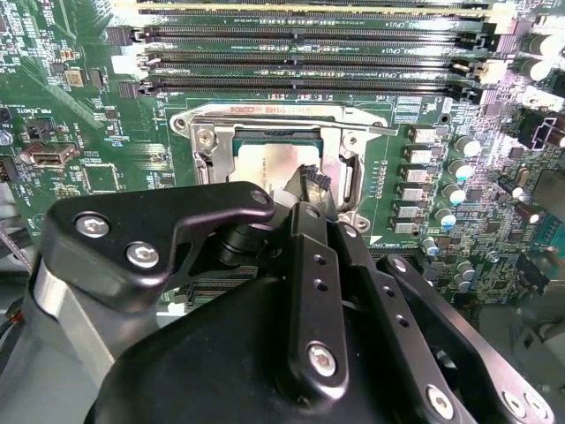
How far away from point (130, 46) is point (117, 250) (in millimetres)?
108

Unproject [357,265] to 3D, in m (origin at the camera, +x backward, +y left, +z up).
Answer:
(-0.106, -0.023, -0.017)

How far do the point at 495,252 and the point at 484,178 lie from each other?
53 millimetres

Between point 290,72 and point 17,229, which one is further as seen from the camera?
point 17,229

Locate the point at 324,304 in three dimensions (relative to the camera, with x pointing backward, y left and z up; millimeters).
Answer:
(-79, -10, -21)

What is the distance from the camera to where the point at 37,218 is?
0.193 meters

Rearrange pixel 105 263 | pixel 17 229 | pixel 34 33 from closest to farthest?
pixel 105 263 → pixel 34 33 → pixel 17 229

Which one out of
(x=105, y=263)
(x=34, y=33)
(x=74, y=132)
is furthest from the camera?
(x=74, y=132)

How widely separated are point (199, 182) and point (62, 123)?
7.0 cm

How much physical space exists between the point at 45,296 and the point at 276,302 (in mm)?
51

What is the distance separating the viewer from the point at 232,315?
0.075m

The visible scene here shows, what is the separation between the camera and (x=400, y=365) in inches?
2.84

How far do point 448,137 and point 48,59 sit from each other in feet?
0.611

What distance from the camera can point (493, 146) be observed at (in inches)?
6.77

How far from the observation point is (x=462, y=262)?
209 mm

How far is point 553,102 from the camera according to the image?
0.161 meters

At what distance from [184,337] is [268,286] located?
0.092ft

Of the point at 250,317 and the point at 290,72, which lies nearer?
the point at 250,317

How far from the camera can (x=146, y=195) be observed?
0.297ft

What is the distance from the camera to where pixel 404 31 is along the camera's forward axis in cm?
14.4

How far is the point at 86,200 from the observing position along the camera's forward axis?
0.257ft

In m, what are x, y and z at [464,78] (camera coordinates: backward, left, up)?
(-0.147, -0.078, 0.056)

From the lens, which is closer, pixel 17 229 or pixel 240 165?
pixel 240 165
